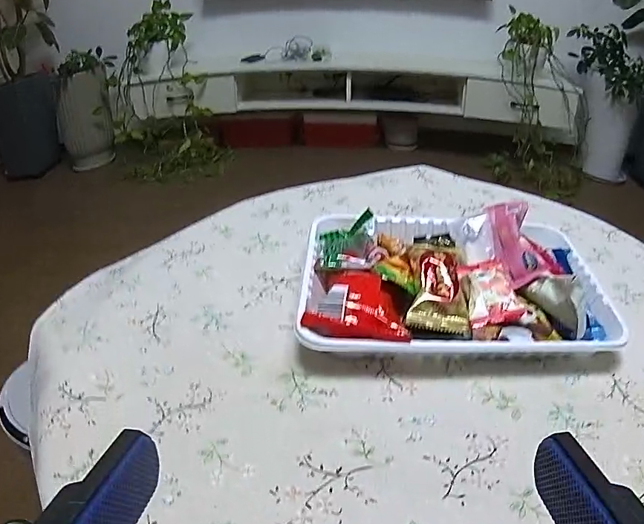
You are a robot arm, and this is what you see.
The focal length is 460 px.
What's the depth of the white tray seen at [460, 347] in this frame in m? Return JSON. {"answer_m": 0.36}
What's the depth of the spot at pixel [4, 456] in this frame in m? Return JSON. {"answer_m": 0.88}
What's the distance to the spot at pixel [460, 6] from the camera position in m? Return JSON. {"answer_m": 2.07}
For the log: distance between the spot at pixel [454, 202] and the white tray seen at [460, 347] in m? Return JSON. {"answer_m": 0.34}
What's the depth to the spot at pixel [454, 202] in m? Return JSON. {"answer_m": 0.65}
